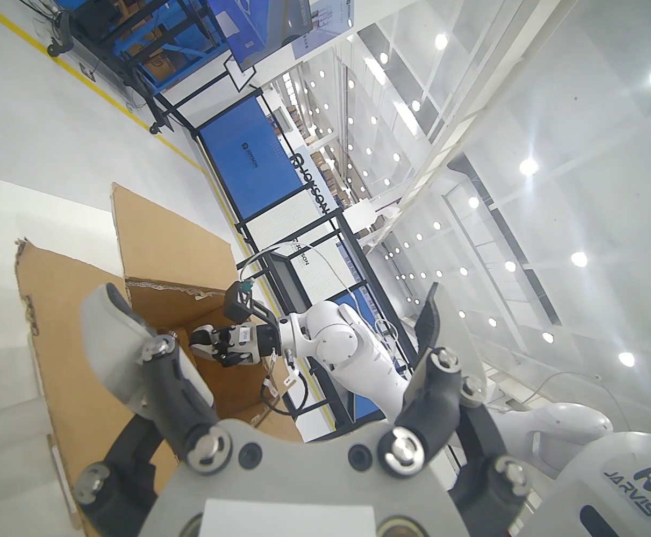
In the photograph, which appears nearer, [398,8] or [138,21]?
[138,21]

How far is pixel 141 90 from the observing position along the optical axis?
2.147 meters

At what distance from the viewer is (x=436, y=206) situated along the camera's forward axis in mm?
5975

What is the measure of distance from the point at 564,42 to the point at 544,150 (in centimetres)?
135.4

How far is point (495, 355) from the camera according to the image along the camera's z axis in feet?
19.869

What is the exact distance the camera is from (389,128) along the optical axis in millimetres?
5162

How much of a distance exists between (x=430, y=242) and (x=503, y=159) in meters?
2.421

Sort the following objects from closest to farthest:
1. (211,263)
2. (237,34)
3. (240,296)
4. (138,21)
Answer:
1. (240,296)
2. (211,263)
3. (138,21)
4. (237,34)

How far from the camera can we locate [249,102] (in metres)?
3.355

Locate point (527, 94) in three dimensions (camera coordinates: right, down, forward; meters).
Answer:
(2.915, -2.513, 3.715)

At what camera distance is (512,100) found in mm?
3919

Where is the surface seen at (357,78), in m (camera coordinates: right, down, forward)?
(0.590, -3.448, 4.685)

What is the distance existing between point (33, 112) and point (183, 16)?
154.4 centimetres

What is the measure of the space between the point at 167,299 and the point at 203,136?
3833mm

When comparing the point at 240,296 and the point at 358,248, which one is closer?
the point at 240,296

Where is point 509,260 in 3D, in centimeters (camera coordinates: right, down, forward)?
(343.7, -15.1, 494.7)

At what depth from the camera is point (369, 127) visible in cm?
549.3

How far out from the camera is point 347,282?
3196mm

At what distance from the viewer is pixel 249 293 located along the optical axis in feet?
1.271

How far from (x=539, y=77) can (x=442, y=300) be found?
516.9 centimetres

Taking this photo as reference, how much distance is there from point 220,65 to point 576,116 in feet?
14.683

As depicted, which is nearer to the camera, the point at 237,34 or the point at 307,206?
the point at 237,34

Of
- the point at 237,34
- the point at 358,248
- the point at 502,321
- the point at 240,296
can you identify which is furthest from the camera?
the point at 502,321
